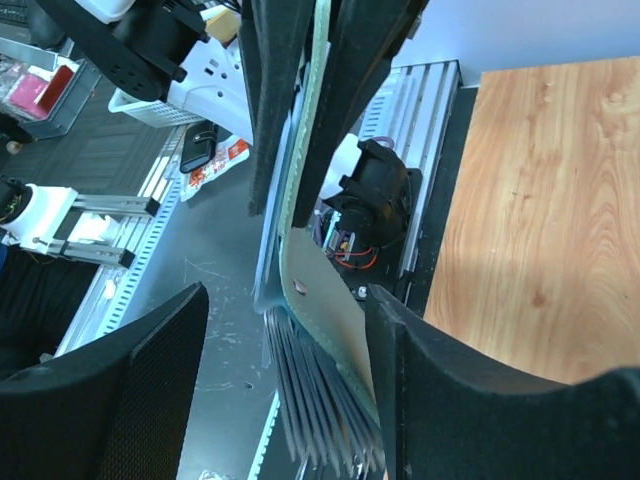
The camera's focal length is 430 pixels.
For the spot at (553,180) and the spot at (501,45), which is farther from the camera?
The spot at (501,45).
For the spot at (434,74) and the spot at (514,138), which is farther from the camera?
The spot at (434,74).
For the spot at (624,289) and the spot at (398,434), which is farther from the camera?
The spot at (624,289).
